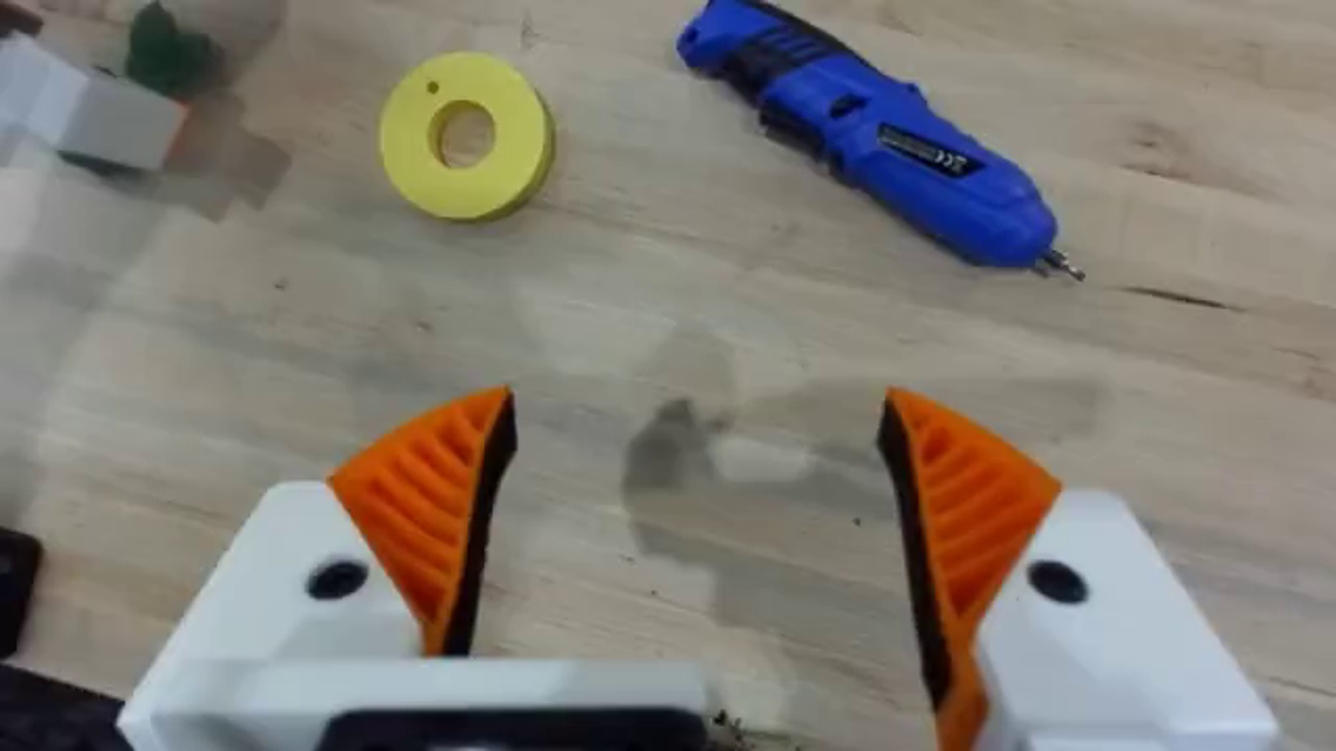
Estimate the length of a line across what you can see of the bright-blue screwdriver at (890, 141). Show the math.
Physical span: about 5.3 cm
Opposite edges: (859, 188), (922, 95)
Span in pixels = sqrt((922 - 859)^2 + (188 - 95)^2) = 112 px
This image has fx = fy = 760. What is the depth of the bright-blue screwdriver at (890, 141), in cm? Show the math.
Depth = focal length * physical span / span in pixels = 760 * 5.3 / 112 = 36.0 cm
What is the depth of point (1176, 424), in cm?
38.8
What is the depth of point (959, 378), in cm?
39.7
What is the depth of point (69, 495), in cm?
42.8
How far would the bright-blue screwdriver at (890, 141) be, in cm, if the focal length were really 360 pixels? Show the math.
Depth = focal length * physical span / span in pixels = 360 * 5.3 / 112 = 17.0 cm
